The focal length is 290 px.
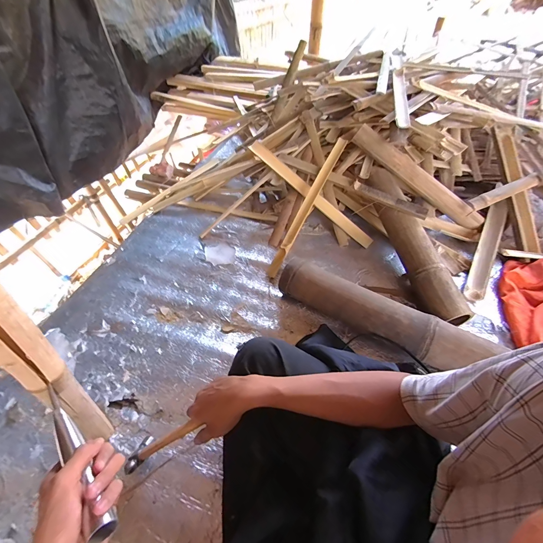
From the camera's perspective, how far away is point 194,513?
509 mm

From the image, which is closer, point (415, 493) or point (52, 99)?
point (415, 493)

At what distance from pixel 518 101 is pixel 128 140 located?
1.66 metres

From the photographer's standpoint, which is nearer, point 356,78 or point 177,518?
point 177,518

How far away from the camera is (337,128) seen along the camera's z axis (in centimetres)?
98.3

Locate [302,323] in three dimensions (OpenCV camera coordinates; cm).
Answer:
(8.4, 14.0, 76.8)

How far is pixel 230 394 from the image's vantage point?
0.45 metres

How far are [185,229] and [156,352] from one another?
1.497 feet

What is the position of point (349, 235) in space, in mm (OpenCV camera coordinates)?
(258, -118, 945)

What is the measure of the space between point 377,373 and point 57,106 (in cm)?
136.9

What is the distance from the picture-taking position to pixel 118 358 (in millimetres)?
706

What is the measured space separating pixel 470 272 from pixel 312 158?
61.6cm

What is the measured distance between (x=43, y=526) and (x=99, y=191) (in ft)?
4.93

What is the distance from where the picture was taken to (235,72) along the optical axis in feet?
5.44

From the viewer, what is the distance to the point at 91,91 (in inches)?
44.62

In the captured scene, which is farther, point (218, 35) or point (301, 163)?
point (218, 35)

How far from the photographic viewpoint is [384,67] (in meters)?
1.01

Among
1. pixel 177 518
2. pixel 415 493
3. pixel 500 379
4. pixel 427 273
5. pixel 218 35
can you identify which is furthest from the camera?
pixel 218 35

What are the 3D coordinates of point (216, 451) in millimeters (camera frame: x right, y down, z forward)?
(-110, 361, 578)

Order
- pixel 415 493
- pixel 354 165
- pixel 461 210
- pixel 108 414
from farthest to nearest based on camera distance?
pixel 354 165
pixel 461 210
pixel 108 414
pixel 415 493

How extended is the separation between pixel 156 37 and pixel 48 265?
1223 millimetres

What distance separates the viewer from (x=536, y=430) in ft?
0.75

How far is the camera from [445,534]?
1.010 ft
